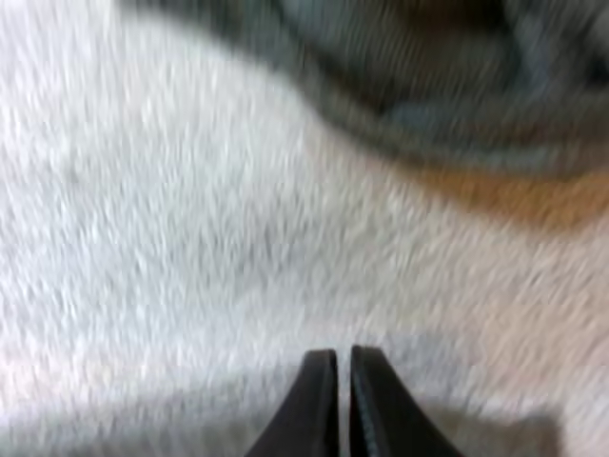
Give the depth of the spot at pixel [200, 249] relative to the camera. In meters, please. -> 0.172 meters
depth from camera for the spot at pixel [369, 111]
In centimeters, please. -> 16.0 centimeters
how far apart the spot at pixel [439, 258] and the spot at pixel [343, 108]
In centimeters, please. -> 5.0 centimeters
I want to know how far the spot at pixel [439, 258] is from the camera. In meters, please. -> 0.162 meters
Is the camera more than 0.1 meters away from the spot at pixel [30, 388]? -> yes
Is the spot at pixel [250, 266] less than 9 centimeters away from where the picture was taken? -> no
